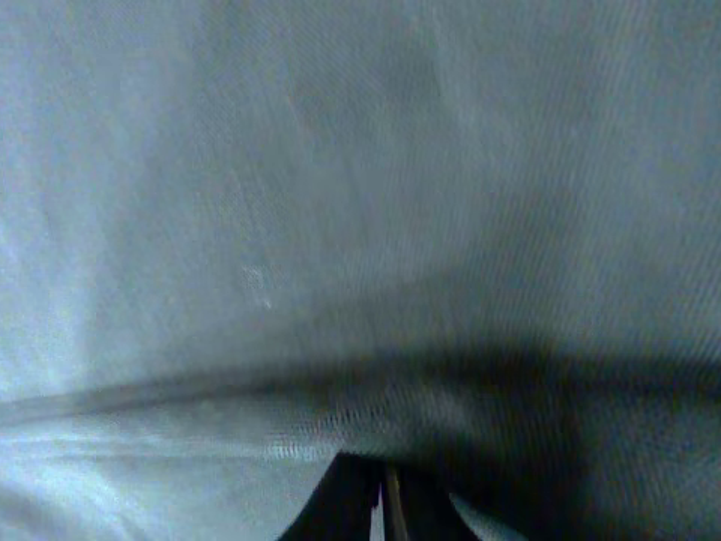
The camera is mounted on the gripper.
<question>Relative to the camera, is pixel column 672, row 326 farther off than pixel column 391, row 209?</question>
<answer>no</answer>
<question>what depth is pixel column 272, row 248 at
(in metres) Just the number.</question>
<answer>0.104</answer>
<question>From where this photo was taken, how far away is pixel column 47, row 157 (metres)? Just the number.</question>
<answer>0.137</answer>
<question>distance camera pixel column 251, row 110
(in metres) Just the number.</question>
<answer>0.097</answer>
<question>Distance of pixel column 425, row 511 from the lens (metres)? Just the number.</question>
<answer>0.060</answer>
<question>Find the depth of pixel column 613, row 206. (in metres) Just the number.</question>
<answer>0.066</answer>
